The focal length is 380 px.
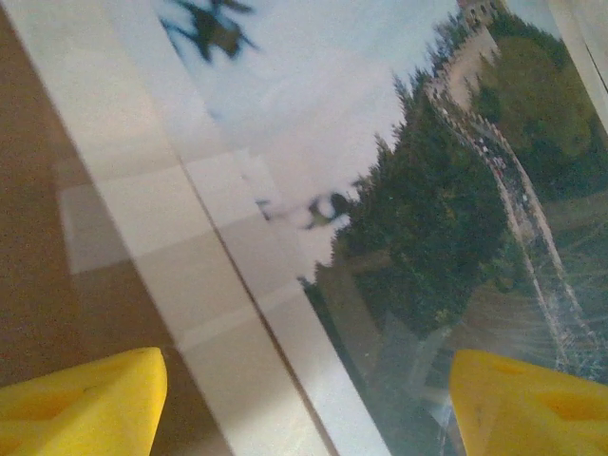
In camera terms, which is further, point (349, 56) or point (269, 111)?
point (349, 56)

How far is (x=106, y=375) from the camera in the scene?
2.97 inches

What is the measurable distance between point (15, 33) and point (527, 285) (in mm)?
216

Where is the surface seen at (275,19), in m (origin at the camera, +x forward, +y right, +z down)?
(0.144, -0.011, -0.082)

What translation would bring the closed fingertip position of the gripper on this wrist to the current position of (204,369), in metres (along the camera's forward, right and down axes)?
(0.016, -0.030, 0.007)

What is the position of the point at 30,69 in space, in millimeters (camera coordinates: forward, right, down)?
(106, -77, -46)

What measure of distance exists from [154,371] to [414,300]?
98 millimetres

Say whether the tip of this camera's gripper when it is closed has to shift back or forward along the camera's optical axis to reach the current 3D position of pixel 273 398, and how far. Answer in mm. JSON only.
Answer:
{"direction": "forward", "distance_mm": 23}

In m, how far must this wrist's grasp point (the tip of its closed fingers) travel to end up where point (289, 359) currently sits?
0.03

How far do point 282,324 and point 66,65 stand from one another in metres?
0.10

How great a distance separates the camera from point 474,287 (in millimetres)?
161

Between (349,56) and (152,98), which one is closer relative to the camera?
(152,98)

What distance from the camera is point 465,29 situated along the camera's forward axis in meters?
0.19

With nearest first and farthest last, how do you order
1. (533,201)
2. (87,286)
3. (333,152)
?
(87,286) → (333,152) → (533,201)

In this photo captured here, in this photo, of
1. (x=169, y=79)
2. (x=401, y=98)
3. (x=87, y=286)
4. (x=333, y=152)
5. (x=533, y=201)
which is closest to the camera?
(x=87, y=286)

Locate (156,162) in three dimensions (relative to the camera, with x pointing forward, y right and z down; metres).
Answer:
(0.115, -0.045, -0.021)

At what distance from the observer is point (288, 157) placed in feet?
0.44

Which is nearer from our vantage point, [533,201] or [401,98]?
[401,98]

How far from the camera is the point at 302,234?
132 mm

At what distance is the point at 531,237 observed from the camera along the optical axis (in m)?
0.18

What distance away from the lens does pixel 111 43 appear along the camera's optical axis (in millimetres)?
117

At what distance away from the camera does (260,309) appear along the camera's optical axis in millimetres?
120

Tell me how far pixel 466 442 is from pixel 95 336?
0.318ft

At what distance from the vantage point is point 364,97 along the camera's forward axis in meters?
0.16

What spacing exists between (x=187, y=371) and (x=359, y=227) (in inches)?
3.03

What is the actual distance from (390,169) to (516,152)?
8.4cm

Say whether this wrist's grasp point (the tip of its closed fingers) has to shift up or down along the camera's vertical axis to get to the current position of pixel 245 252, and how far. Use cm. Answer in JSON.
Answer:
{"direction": "up", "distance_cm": 2.7}
